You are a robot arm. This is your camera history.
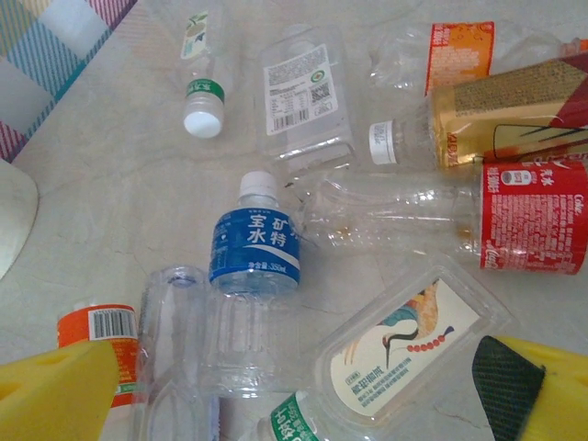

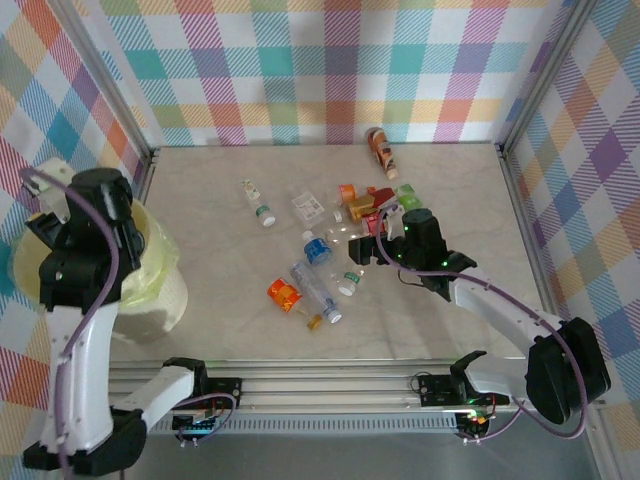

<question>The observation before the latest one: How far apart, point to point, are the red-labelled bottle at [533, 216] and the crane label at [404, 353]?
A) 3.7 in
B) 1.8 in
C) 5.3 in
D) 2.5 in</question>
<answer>A) 3.7 in</answer>
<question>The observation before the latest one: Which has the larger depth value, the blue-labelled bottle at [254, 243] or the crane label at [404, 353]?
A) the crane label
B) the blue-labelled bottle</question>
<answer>B) the blue-labelled bottle</answer>
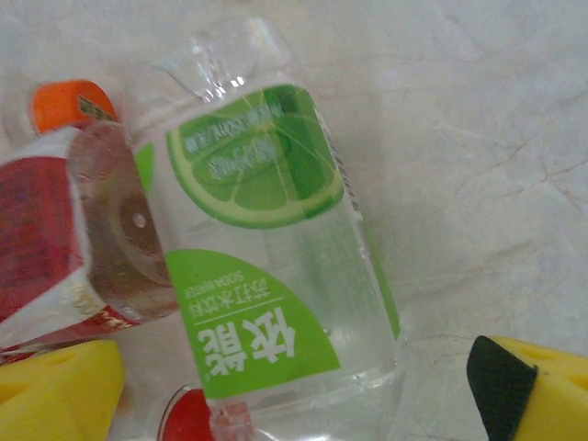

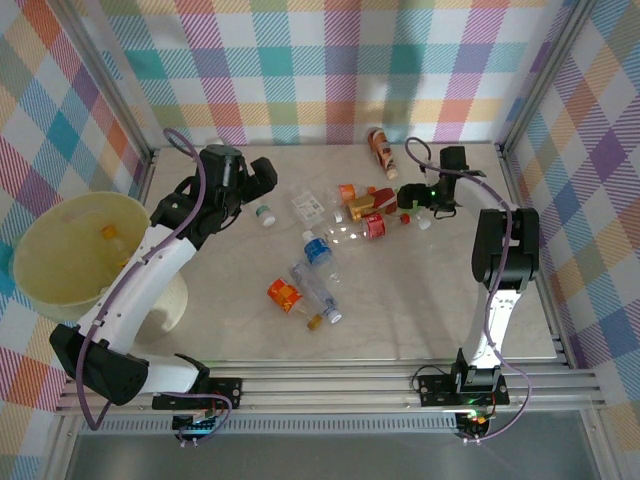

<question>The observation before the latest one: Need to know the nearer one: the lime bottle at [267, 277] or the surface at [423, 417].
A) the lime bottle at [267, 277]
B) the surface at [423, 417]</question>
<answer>A) the lime bottle at [267, 277]</answer>
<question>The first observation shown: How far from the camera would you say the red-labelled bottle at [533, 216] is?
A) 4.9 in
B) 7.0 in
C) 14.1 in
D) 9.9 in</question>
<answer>B) 7.0 in</answer>
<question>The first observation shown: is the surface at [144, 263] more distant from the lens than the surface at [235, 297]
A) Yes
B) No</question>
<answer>A) Yes</answer>
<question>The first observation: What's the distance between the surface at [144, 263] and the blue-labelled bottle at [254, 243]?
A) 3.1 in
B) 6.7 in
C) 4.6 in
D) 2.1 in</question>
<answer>B) 6.7 in</answer>
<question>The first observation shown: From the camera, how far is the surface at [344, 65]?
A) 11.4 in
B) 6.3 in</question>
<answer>A) 11.4 in</answer>
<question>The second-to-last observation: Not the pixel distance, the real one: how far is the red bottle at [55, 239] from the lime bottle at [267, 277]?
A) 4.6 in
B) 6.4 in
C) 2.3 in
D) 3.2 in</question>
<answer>C) 2.3 in</answer>
